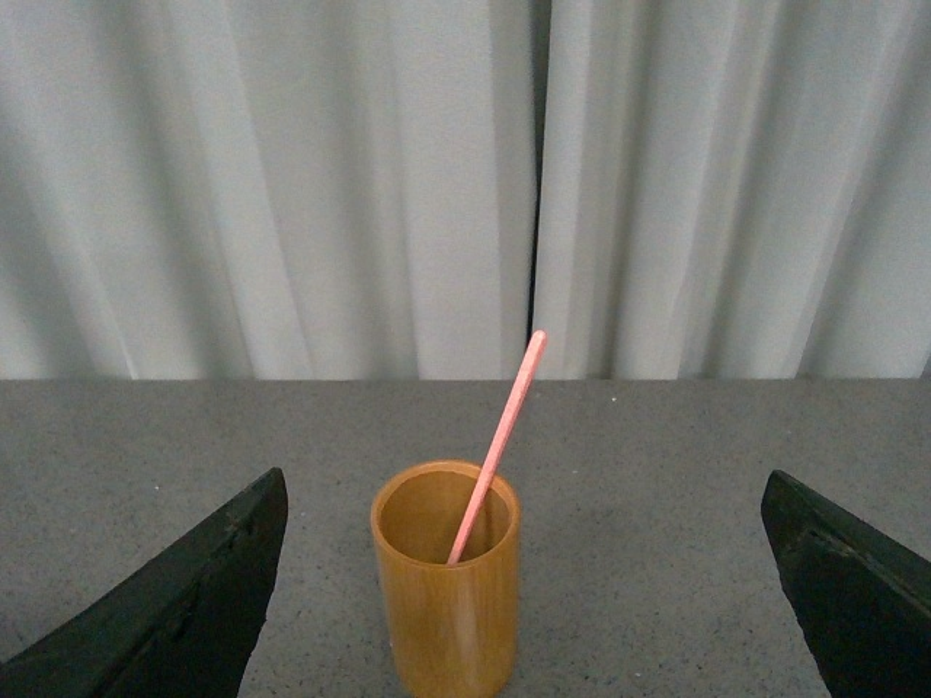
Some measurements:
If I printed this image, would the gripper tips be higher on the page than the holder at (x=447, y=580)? yes
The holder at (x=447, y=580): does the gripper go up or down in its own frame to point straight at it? down
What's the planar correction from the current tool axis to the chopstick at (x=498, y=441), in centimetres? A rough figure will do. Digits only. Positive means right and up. [1, -13]
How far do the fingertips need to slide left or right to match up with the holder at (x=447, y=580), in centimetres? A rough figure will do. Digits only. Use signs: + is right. -2
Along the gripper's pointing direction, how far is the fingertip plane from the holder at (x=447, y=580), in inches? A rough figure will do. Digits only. 4
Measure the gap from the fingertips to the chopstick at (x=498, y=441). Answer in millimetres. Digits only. 224
